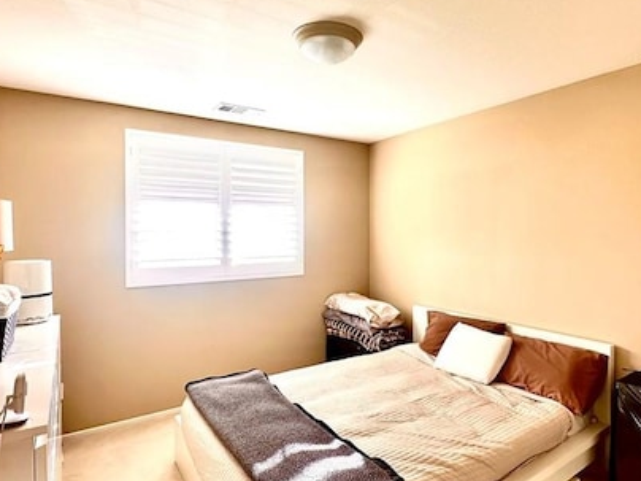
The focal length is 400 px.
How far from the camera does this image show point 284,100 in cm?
299

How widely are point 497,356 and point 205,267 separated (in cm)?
247

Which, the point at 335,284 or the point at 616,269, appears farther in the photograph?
the point at 335,284

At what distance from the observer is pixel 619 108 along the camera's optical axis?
228cm

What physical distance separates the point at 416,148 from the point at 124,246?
106 inches

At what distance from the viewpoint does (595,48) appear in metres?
2.00

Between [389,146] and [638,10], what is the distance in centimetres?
260

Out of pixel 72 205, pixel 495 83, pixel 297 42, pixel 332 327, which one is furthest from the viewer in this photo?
pixel 332 327

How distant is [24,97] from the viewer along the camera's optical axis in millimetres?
2960

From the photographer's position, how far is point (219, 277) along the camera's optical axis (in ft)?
12.0

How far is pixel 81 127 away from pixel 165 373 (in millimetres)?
2020

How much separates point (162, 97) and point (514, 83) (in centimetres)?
248

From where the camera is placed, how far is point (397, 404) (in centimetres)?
234

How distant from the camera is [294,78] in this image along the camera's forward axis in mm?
2555

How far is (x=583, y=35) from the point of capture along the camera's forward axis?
1870 mm

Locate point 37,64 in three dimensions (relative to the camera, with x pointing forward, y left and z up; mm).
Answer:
(2482, 1630, 1029)

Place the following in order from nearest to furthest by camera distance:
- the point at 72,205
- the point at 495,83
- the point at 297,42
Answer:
the point at 297,42 → the point at 495,83 → the point at 72,205

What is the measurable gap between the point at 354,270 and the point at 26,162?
293 centimetres

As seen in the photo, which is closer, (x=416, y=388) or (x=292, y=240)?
(x=416, y=388)

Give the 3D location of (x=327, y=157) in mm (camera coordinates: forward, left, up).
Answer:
(4164, -99, 864)

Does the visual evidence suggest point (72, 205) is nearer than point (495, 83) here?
No

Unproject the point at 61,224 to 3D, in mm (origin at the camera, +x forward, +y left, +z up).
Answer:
(3084, 1855, 118)

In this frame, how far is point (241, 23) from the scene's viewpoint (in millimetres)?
1917
